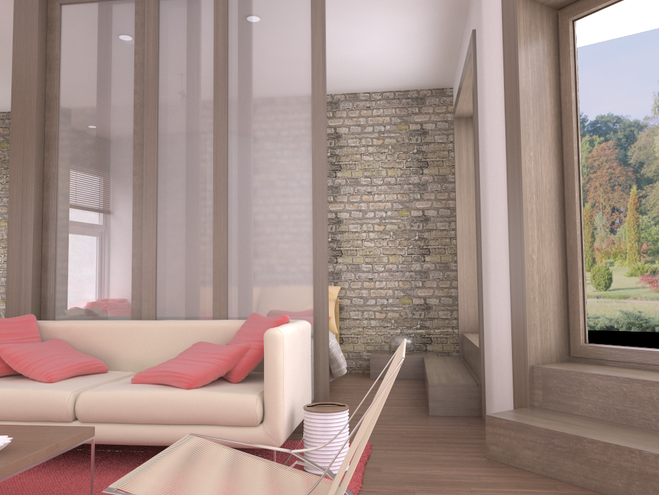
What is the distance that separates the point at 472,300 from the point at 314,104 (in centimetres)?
306

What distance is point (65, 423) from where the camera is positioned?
10.1ft

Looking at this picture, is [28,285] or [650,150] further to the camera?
[28,285]

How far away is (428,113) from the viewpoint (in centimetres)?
681

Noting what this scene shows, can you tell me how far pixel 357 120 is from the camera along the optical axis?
22.7 feet

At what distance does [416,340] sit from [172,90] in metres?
3.85

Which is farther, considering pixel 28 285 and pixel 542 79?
pixel 28 285

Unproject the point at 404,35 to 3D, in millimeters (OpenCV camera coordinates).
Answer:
(682, -1925, 5384)

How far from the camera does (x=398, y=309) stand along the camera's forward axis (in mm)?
6708

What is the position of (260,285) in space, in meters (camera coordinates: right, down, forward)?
(-0.47, 0.26, 4.05)

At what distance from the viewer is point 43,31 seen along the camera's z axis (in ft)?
14.6

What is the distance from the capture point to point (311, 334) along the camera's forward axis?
398 cm

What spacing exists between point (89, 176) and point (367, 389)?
3072 millimetres

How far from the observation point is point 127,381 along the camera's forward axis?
339 centimetres

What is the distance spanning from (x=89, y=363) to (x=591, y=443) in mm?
2825

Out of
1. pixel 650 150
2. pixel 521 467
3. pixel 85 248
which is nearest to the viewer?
pixel 521 467

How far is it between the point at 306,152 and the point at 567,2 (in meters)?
1.93

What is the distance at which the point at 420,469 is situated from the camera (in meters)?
3.09

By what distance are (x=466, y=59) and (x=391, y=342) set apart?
304cm

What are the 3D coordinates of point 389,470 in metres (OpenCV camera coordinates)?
(0.32, 1.16, 3.08)

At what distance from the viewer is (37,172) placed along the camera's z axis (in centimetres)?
434

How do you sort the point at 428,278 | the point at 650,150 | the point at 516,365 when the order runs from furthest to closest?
the point at 428,278, the point at 516,365, the point at 650,150

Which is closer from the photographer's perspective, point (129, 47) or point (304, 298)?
point (304, 298)
